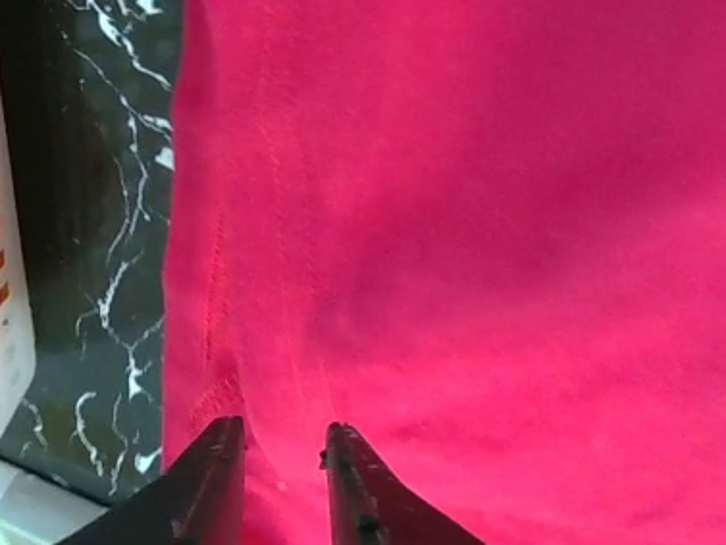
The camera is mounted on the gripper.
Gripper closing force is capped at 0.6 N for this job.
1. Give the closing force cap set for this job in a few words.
0.6 N
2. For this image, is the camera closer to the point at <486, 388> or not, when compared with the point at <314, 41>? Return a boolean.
False
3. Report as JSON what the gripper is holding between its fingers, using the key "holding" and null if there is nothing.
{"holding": null}
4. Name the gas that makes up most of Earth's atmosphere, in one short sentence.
Nitrogen makes up most of Earth's atmosphere.
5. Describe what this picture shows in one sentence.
A bright pink piece of fabric lies on a dark surface with white marble-like veins, with two dark gripper fingers at the bottom and part of a white object at the left edge.
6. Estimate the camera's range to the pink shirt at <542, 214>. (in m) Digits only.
0.160
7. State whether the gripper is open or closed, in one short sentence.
The gripper is open, with a gap between its two fingers.
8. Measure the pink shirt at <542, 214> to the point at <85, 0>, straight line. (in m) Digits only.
0.115
